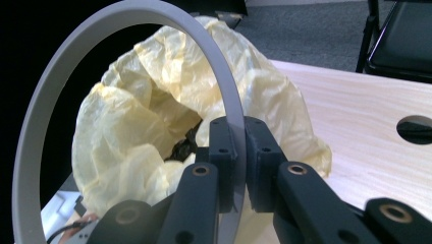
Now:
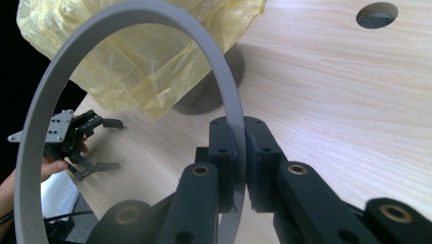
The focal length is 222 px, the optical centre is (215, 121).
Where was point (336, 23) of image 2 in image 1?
[376, 132]
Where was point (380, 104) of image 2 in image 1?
out of view
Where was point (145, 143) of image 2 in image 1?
out of view
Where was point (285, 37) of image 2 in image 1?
[323, 139]
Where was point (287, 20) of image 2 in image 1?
[322, 120]
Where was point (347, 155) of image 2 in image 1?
out of view
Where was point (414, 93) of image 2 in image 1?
out of view
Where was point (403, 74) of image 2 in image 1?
out of view
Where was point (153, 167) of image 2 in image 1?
out of view
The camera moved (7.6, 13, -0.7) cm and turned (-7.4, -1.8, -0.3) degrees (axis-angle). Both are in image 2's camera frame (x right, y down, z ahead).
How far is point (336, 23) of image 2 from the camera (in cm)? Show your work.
Same point in image 1: (376, 132)
Lens distortion: small
Without the rotation = (376, 132) rotated by (7.4, 1.8, 0.3) degrees = (387, 104)
Parallax in y = 104 − 23 = 81 px
Pixels from centre = 104 − 121 = -17 px
Depth = (focal length × move down − pixels from centre × move ahead) ÷ parallax = (222 × 13 − (-17) × (-0.7)) ÷ 81 = (2886 − 11.9) ÷ 81 = 2874.1 ÷ 81 = 35.5 cm
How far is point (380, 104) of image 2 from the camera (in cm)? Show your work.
Same point in image 1: out of view, so can't triangulate
Depth ≈ 27.8 cm
